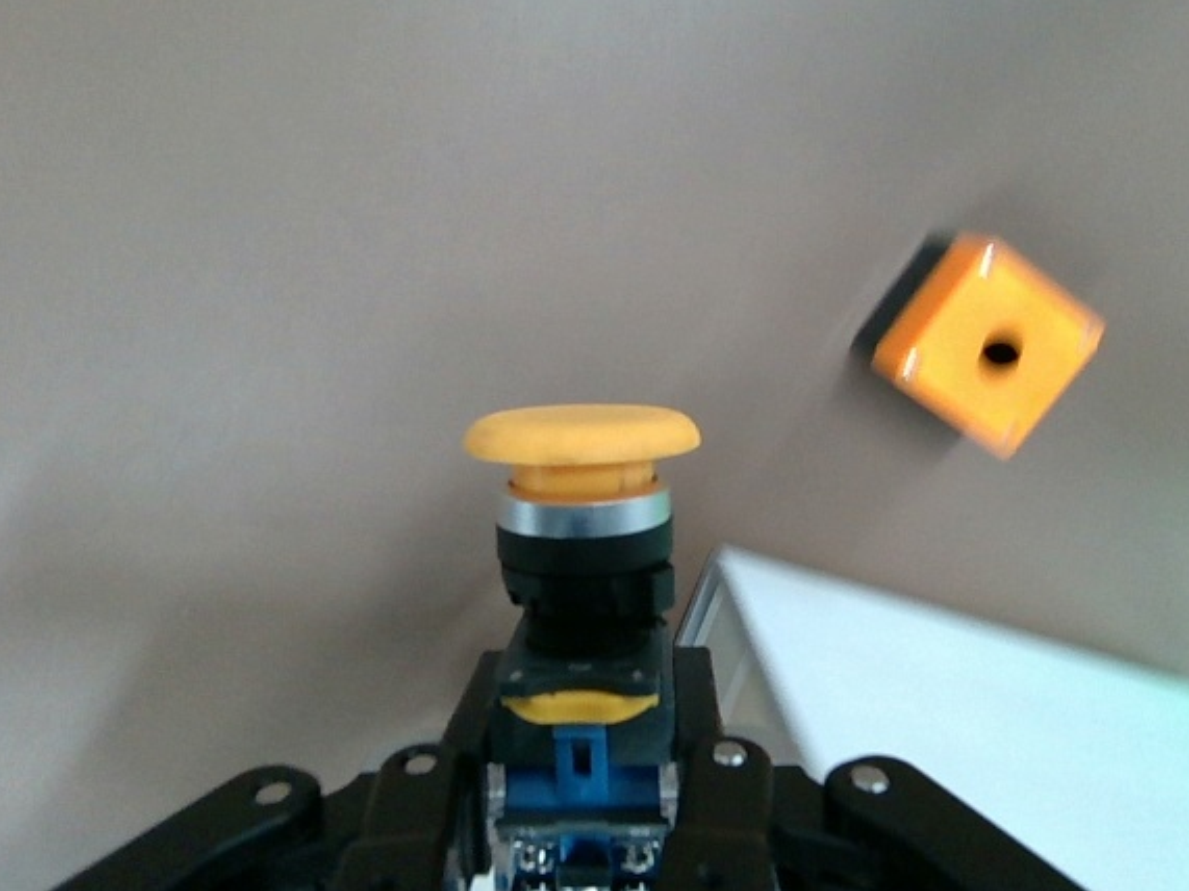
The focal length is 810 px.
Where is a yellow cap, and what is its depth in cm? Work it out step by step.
Position in the image: (588, 452)
Edges: (469, 452), (684, 452)
Size in pixels = 684 - 469 = 215 px
Real size: about 3.7 cm
Distance = focal length * real size / size in pixels = 810 * 3.7 / 215 = 13.9 cm
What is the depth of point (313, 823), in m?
0.109
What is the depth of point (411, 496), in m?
0.436
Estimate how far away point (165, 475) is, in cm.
41.9
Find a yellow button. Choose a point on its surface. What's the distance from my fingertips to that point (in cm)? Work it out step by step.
Where the fingertips would meet: at (593, 692), depth: about 16.4 cm
Yellow button: at (990, 342), depth: about 38.3 cm
Ahead = object depth - fingertip depth = 38.3 - 16.4 = 21.9 cm
Right of the fingertips: about 17.5 cm
Down from the fingertips: about -8.7 cm
Distance = sqrt(ahead^2 + right^2 + down^2) = sqrt(21.9^2 + 17.5^2 + (-8.7)^2) = 29.4 cm
